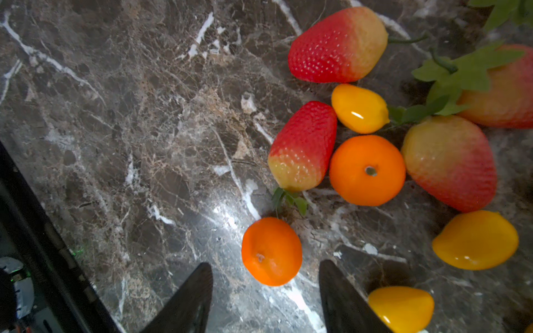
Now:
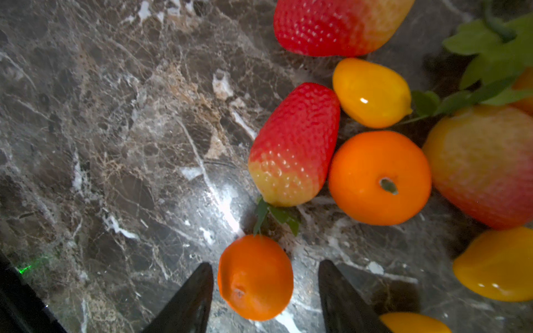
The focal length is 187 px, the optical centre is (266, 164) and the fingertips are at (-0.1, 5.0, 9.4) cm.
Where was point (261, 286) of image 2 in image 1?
[277, 251]
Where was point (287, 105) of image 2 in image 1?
[297, 116]
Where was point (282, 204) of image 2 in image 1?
[293, 187]
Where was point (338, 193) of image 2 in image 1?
[336, 180]
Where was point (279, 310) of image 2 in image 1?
[292, 275]
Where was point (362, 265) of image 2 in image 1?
[359, 247]
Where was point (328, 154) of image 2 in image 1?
[328, 151]
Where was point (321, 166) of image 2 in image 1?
[322, 159]
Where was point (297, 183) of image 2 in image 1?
[305, 171]
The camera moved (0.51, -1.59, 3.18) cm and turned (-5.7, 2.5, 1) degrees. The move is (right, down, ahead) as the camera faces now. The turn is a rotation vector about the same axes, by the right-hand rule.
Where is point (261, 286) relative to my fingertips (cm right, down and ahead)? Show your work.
Match in image 1: (277, 251)
Lens distortion: small
Corrected for the turn = (277, 251) rotated by (5.7, -2.5, -1) degrees = (270, 229)
Disparity in y = 229 − 286 = -57 px
Pixels from centre = 229 − 164 = 65 px
Depth = (focal length × move down − pixels from centre × move ahead) / disparity = (187 × (-1.59) − 65 × 3.18) / (-57) = (-297.33 − 206.7) / (-57) = -504.03 / (-57) = 8.8 cm
Right of the camera ≈ -0.2 cm
Down from the camera ≈ 5.4 cm
Offset = (right, down, depth) − fingertips = (-0.2, 5.4, 8.8) − (-0.1, 5.0, 9.4) = (-0.1, 0.4, -0.6) cm
Would closing now pinch that exact spot? yes
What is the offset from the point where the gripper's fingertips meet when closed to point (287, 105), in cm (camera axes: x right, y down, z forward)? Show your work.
Match in image 1: (297, 116)
Lens distortion: small, but non-square pixels can throw off triangulation
Depth ≈ 8.8 cm
Right of the camera = (x − centre x) × depth / focal length = (287 − 266) × 8.8 / 187 = 1.0 cm
Down from the camera = (y − centre y) × depth / focal length = (105 − 164) × 8.8 / 187 = -2.8 cm
Offset = (right, down, depth) − fingertips = (1.0, -2.8, 8.8) − (-0.1, 5.0, 9.4) = (1.1, -7.8, -0.6) cm
Would closing now pinch that exact spot? no
